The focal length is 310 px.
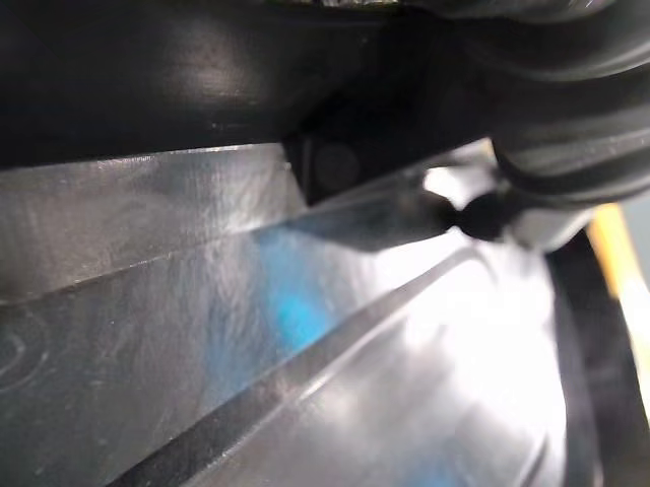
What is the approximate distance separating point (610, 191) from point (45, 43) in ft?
0.402

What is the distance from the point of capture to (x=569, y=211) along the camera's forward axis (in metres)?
0.074

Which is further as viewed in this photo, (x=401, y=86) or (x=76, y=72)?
(x=401, y=86)

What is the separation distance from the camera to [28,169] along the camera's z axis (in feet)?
0.248

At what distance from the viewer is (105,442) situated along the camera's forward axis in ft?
0.244

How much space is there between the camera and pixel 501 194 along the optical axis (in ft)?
0.249

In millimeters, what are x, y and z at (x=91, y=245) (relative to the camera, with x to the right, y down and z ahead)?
(-61, -2, 78)

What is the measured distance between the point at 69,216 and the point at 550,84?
11.7 centimetres

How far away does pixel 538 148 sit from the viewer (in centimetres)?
7.6

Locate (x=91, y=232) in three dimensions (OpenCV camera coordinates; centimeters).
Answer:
(-6.1, -0.5, 7.8)

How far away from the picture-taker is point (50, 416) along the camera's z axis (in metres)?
0.071

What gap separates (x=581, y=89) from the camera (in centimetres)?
6.5

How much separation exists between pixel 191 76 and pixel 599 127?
92 millimetres

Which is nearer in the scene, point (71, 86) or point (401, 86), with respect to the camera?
point (71, 86)

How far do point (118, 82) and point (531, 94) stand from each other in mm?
90

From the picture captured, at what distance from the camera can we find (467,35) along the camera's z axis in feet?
0.220

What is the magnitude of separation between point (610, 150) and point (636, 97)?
1.4 centimetres

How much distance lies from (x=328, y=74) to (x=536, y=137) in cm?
5.5

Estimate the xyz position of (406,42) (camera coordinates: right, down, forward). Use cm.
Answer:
(1.8, -5.2, 7.7)

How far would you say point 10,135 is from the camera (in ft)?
0.222
